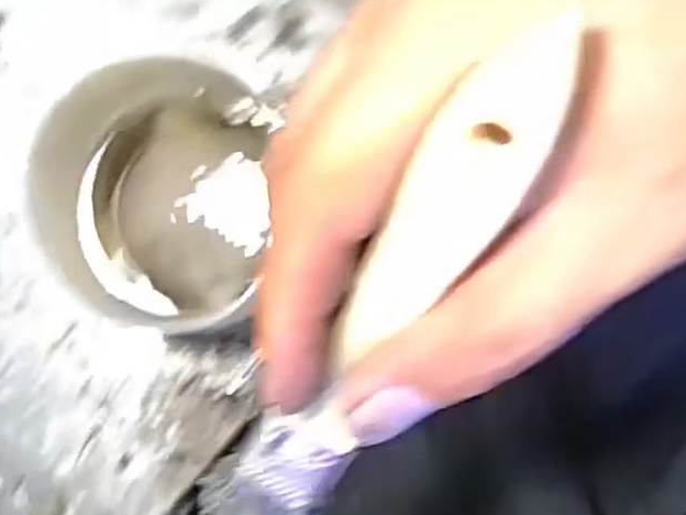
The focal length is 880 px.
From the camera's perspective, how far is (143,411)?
333 millimetres

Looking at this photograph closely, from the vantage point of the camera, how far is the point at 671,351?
0.455m

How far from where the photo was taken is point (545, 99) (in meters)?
0.143

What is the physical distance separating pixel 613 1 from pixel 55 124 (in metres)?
0.182

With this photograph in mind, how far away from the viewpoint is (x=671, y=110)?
0.508 feet

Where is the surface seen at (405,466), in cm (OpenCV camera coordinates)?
(3.6, 12.3, 51.5)

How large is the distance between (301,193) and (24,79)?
0.736ft

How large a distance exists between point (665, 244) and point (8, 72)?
0.883 feet

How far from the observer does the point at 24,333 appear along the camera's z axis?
13.18 inches

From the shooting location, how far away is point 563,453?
0.434m

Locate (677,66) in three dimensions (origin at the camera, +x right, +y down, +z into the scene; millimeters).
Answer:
(53, -30, 153)

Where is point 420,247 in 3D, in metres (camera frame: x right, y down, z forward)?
(0.014, -0.002, 0.166)

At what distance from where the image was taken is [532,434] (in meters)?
0.431

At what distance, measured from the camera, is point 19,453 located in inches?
13.06

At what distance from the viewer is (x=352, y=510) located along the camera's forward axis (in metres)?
0.524
